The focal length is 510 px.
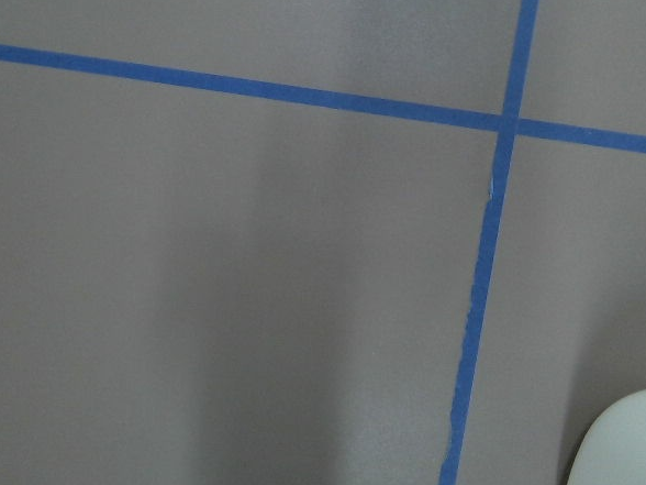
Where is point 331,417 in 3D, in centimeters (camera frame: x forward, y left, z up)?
(31.6, -0.5, -10.8)

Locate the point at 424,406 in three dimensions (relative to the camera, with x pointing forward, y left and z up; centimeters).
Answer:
(31.1, -6.2, -10.0)

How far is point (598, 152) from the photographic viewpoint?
0.299m

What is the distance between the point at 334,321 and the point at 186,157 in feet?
0.453

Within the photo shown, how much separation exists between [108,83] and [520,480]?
354mm

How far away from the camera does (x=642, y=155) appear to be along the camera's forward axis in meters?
0.297

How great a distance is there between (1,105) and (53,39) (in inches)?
2.13

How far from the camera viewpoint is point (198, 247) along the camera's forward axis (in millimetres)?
320

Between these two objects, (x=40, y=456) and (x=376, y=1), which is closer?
(x=376, y=1)

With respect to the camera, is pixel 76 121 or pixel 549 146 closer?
pixel 549 146

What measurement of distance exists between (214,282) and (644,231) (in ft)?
0.856

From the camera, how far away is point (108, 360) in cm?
32.7

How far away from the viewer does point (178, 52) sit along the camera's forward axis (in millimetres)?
318

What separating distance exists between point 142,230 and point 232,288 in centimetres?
6.8

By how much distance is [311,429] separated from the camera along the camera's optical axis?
317 mm

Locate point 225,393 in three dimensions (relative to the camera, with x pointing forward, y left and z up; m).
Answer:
(0.321, 0.061, -0.095)

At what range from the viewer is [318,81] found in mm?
312

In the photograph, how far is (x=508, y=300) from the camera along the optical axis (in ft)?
1.001

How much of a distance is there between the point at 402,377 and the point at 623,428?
0.126 m

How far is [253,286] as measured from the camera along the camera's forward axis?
31.8cm
